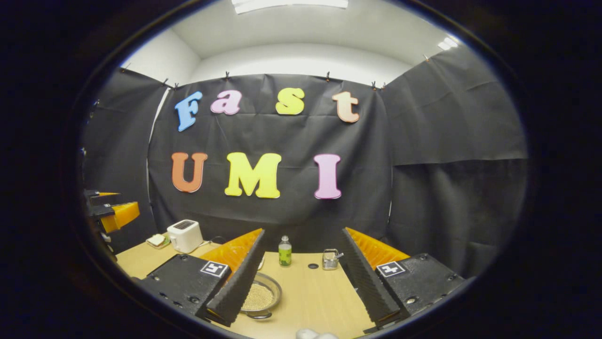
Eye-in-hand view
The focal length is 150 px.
The small bottle near 284,251 has a depth from the camera of 59.8cm.
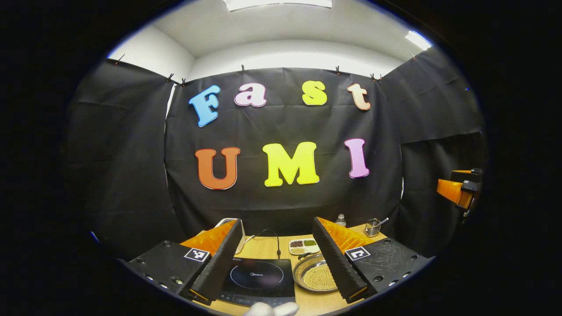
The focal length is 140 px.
The point at 199,214 has a depth from the camera of 76.4cm.
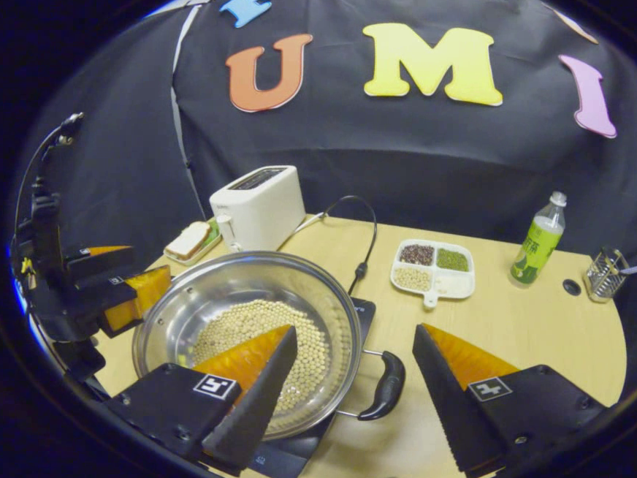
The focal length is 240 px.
The green bottle near 538,240 has a depth from the camera of 26.1cm.
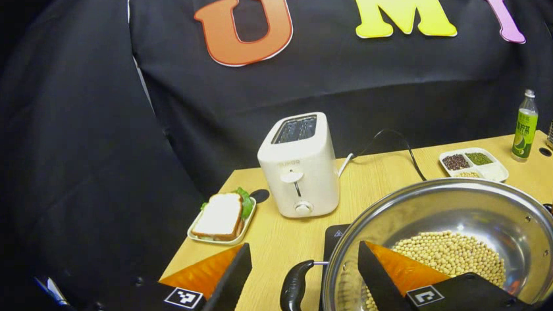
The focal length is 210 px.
The white toaster near 299,164 has a depth from the camera of 30.8cm.
